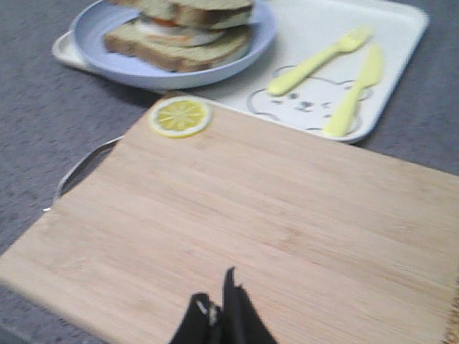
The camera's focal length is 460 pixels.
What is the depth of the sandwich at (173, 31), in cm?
51.2
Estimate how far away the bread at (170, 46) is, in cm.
50.9
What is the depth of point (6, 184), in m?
0.414
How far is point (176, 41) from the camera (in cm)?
47.9
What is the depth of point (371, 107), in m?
0.455
